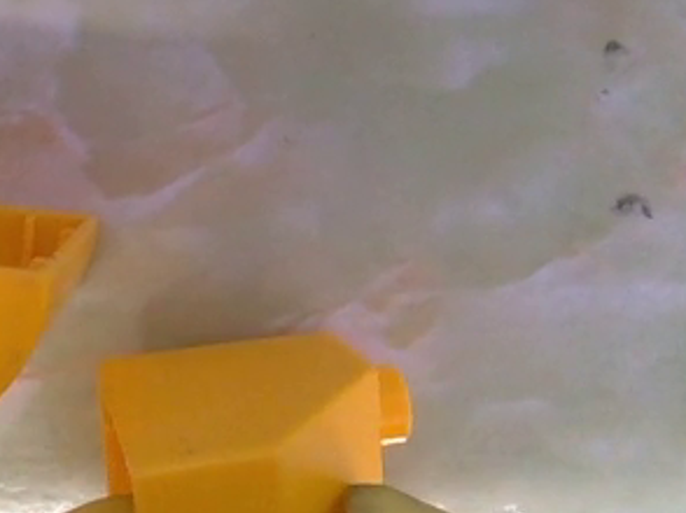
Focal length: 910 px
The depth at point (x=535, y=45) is 110 mm.
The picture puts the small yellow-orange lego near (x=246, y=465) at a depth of 81 mm.
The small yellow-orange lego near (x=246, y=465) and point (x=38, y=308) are 23 mm apart.
